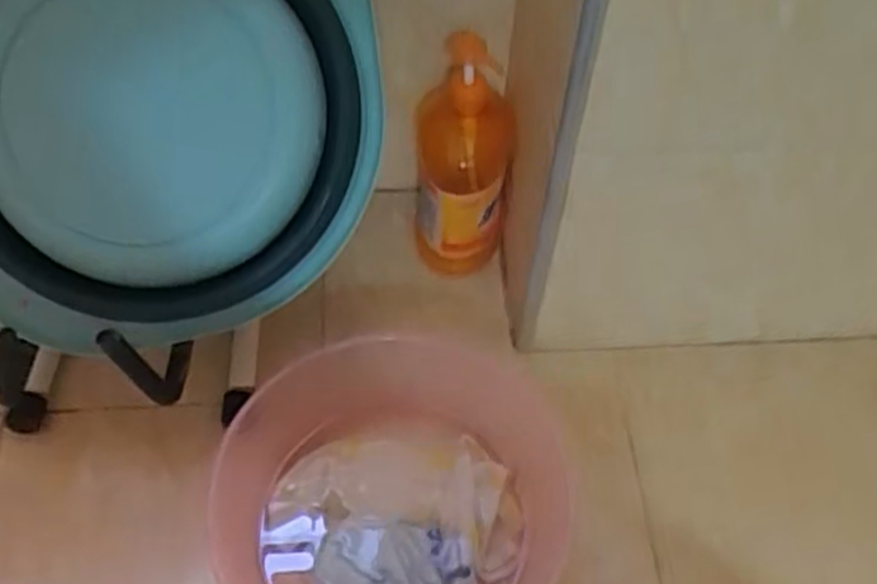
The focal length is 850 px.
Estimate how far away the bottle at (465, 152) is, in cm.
88.0
